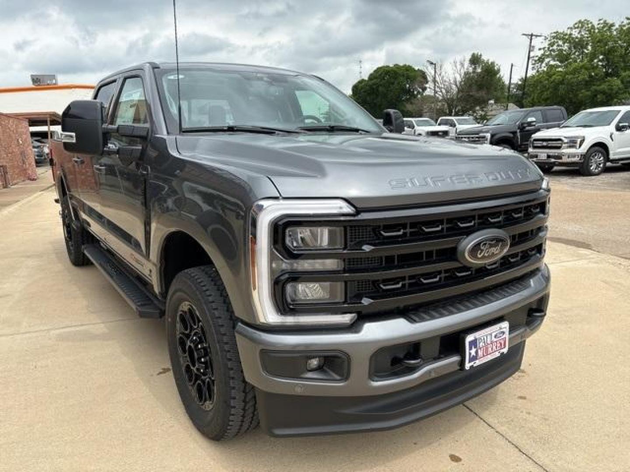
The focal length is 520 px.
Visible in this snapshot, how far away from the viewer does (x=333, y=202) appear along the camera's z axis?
6.30 ft

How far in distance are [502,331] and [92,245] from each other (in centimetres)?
415

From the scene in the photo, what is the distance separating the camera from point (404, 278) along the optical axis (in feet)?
6.88

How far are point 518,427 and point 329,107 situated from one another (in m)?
2.40

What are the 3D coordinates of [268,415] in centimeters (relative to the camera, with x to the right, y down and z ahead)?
(-19, 72, 210)

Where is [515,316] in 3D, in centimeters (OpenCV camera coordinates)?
(98, 39, 255)

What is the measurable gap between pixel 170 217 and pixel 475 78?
59.7 meters

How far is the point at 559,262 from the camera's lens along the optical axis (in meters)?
5.68

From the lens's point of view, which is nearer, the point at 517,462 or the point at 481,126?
the point at 517,462

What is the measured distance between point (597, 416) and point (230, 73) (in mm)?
3033

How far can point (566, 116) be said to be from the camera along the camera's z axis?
17922 millimetres

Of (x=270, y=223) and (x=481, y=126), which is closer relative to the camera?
(x=270, y=223)

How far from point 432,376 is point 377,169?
2.88 ft

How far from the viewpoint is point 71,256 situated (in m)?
5.95

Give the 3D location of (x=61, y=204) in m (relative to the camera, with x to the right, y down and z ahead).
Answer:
(-2.96, -0.37, 6.07)

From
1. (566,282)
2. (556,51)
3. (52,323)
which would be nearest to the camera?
(52,323)

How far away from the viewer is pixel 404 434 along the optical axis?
2.64 m

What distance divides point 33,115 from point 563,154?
2618 cm

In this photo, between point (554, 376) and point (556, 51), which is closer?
point (554, 376)

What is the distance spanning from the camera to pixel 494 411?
2.86m

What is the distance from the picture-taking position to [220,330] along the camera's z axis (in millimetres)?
2211

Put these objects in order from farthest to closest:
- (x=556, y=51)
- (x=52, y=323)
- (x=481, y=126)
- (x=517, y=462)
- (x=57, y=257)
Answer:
1. (x=556, y=51)
2. (x=481, y=126)
3. (x=57, y=257)
4. (x=52, y=323)
5. (x=517, y=462)

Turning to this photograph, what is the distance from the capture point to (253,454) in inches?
97.9
